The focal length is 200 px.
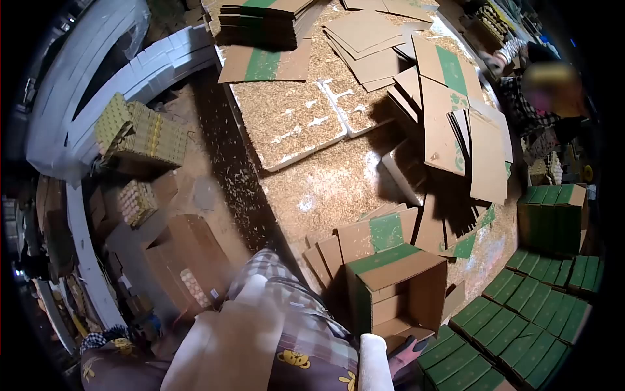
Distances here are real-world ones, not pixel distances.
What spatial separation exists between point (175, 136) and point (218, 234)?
2.517 feet

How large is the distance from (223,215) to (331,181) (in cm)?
98.6

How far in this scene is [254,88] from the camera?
502 mm

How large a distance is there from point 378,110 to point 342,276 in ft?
1.549

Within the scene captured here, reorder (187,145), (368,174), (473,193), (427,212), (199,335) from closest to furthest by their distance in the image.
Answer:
(199,335) → (473,193) → (427,212) → (368,174) → (187,145)

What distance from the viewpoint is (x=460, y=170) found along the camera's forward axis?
1.248ft

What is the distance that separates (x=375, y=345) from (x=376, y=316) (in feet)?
1.097

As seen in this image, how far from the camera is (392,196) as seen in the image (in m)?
0.575

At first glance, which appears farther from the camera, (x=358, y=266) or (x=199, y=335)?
(x=358, y=266)

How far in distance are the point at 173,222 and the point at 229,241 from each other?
17.06 inches

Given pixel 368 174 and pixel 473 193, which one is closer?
pixel 473 193

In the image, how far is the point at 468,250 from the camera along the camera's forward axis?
499mm

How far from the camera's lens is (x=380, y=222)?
516 millimetres

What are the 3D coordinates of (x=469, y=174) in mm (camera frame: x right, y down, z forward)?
(397, -51, 372)

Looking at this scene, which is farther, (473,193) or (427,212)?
(427,212)

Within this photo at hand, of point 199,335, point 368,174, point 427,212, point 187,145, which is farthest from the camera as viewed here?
point 187,145

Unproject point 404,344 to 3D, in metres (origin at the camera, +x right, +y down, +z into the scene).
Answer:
(0.222, 0.344, 0.325)

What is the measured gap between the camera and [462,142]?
1.219 ft

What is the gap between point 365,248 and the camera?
514 mm

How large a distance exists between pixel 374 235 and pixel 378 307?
226mm

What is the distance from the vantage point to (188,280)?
1.030m

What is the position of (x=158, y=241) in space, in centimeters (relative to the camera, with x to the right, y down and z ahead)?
(-91.2, 27.9, 94.0)

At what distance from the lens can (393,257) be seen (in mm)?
448
